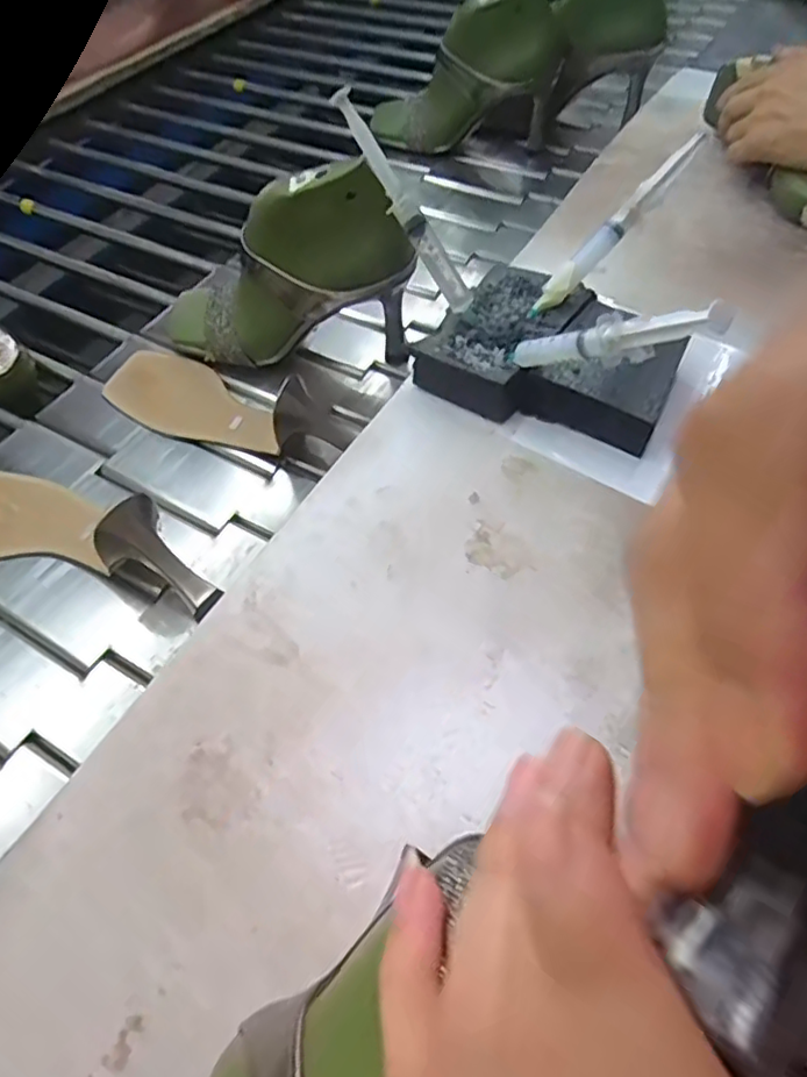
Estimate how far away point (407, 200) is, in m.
0.46
